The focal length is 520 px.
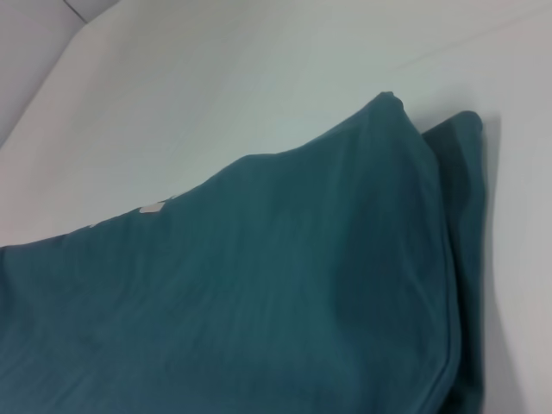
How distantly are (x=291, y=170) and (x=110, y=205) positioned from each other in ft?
0.81

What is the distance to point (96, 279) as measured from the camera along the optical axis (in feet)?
1.50

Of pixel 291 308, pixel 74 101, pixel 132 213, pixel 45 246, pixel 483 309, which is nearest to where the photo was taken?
pixel 483 309

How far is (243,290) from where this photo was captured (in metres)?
0.33

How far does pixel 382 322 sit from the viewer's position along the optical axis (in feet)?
0.85

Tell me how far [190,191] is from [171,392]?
186 millimetres

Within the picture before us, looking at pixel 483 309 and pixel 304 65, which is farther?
pixel 304 65

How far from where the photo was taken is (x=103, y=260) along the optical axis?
470 mm

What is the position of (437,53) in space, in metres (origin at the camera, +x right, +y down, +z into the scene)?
(0.110, -0.109, 0.368)

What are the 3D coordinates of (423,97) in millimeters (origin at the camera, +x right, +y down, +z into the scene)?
(95, -74, 350)

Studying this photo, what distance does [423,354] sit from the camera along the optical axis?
0.24m

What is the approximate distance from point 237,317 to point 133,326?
0.10m

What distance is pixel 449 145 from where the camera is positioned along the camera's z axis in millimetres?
298

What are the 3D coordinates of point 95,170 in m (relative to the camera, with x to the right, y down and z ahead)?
(-0.220, -0.046, 0.625)

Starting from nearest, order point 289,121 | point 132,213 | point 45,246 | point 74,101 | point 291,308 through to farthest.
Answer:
point 291,308 → point 289,121 → point 132,213 → point 45,246 → point 74,101

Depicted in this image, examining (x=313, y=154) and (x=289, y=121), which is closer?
(x=313, y=154)

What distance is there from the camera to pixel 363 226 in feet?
0.98

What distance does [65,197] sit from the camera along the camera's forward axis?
630mm

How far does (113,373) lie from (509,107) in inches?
12.02

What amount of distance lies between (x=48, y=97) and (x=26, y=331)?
0.62 m

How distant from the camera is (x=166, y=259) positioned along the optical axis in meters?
0.41

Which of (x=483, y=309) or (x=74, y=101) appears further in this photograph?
(x=74, y=101)
